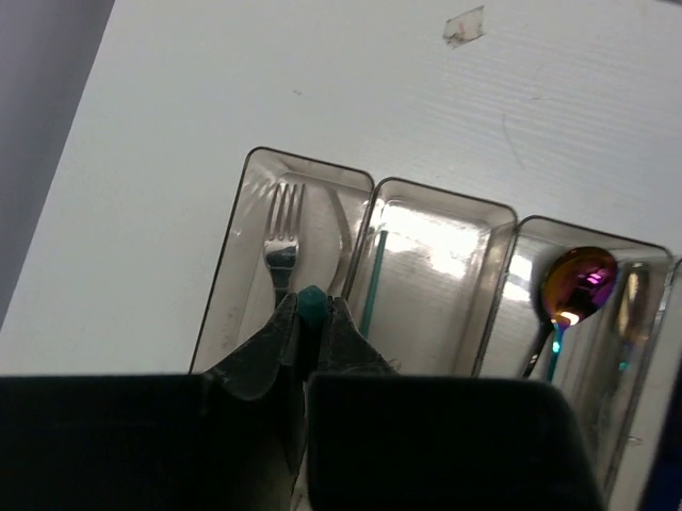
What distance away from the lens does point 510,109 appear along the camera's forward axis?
279 millimetres

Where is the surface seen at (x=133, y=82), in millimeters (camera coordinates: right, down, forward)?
(-157, -140, 328)

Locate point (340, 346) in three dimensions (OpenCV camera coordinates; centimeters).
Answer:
(0.2, 2.0, 9.6)

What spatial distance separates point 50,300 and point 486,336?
1.094 feet

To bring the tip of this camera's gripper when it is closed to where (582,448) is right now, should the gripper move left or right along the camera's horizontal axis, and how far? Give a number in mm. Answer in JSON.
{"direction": "right", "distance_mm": 24}

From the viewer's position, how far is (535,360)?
27.3 centimetres

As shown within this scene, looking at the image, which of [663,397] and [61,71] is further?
[61,71]

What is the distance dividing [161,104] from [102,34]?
8.9cm

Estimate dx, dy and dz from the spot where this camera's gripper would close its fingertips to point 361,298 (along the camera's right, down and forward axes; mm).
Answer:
(25, 11, 144)

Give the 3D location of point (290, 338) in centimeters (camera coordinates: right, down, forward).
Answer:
(-1.0, 1.9, 10.2)

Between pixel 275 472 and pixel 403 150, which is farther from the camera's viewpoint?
pixel 403 150

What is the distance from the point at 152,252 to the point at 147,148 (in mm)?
82

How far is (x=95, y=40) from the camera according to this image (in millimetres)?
344

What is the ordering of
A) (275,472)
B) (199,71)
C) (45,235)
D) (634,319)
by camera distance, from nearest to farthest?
(275,472), (634,319), (199,71), (45,235)

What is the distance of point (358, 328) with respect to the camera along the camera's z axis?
0.966 ft

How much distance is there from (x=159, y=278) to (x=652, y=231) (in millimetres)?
343

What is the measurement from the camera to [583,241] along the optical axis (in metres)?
0.245

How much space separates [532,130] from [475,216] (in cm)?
7.0

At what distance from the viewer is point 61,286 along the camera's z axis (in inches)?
13.25

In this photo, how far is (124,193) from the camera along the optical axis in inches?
12.90

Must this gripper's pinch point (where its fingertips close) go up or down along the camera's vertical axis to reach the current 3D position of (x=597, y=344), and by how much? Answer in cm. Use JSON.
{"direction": "down", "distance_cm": 3.8}

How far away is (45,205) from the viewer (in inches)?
13.39

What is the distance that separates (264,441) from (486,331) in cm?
18.9

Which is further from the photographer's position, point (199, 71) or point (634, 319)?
point (199, 71)

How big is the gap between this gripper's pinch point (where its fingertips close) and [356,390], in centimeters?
11.2

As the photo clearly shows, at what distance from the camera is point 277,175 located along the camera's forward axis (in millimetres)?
301

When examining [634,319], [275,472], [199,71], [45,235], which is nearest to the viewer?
[275,472]
